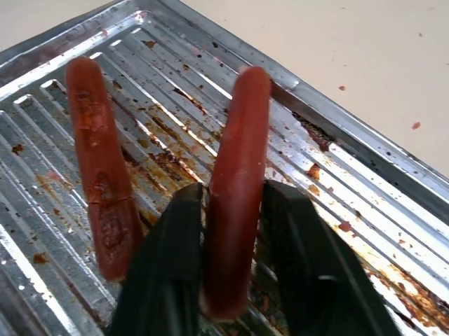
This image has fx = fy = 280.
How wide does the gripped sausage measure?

0.018 m

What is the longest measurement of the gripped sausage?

0.092 m

